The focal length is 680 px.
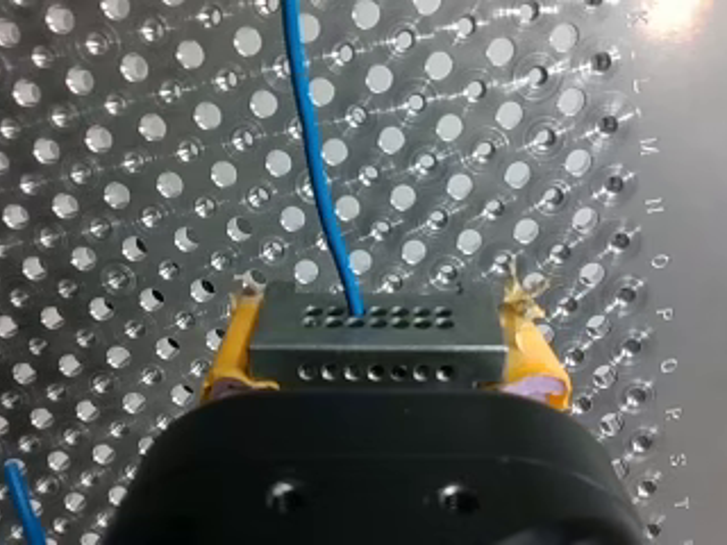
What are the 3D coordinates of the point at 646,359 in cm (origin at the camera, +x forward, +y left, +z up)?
(24.8, -10.4, -3.2)

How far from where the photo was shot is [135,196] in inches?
9.72

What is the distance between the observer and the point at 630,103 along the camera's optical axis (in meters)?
0.223

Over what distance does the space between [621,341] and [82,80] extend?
211 mm

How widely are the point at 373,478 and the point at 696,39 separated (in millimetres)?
199

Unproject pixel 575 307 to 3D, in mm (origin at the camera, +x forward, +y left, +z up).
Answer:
(245, -77, -13)

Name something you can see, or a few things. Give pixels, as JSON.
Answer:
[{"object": "blue cable", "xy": [314, 160]}, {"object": "dark connector block", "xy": [371, 328]}]

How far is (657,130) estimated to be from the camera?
0.737 feet

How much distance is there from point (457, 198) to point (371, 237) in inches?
1.32

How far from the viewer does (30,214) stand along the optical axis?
252 millimetres

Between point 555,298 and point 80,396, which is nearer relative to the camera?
point 555,298

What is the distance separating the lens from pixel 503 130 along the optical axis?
0.229 meters

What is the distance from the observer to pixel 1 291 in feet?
0.861

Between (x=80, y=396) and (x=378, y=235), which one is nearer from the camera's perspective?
(x=378, y=235)

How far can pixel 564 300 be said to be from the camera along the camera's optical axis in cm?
24.5

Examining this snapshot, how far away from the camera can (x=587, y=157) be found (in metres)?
0.229

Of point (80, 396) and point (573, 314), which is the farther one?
point (80, 396)

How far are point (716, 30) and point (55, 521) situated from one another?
313 millimetres
